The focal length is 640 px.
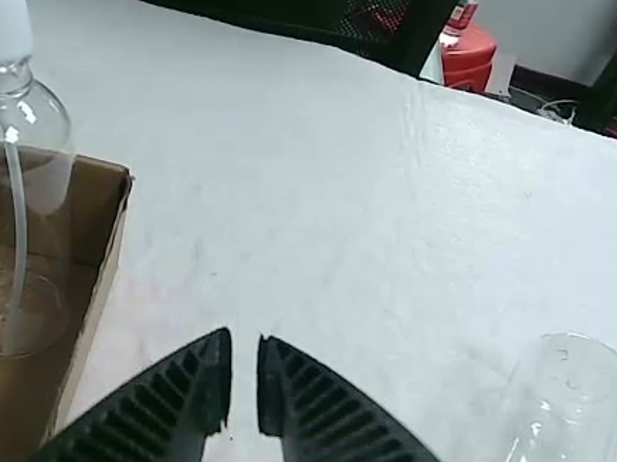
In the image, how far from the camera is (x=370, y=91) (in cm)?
42.4

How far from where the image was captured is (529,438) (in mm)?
253

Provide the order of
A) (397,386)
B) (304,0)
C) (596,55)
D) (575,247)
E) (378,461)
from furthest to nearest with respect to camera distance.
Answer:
(596,55) → (304,0) → (575,247) → (397,386) → (378,461)

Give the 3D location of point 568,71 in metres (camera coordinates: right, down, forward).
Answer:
(0.839, -0.516, 2.146)

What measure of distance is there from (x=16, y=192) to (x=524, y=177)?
0.31 metres

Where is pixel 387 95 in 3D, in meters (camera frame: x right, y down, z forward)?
(0.052, -0.089, 0.425)

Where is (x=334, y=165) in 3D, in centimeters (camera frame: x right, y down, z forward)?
(1.4, -3.6, 35.3)

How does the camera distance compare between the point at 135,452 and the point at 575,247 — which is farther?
the point at 575,247

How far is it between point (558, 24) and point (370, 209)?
1.96 m

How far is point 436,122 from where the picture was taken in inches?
16.41

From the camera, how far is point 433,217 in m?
0.34

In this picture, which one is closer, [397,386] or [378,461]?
[378,461]

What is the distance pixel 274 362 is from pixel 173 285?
14.2 centimetres

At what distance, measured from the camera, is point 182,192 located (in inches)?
11.88

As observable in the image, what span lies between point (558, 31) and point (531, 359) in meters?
2.01

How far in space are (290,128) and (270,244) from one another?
0.10 m

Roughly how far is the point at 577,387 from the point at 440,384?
6.6 centimetres

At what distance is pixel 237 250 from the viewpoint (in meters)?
0.28

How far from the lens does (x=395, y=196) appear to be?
34.7 centimetres

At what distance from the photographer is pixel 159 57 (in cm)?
38.3

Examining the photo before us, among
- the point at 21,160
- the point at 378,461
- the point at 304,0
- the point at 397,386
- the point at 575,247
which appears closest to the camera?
the point at 378,461

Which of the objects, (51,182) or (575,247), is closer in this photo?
(51,182)

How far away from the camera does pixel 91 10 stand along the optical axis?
15.72 inches
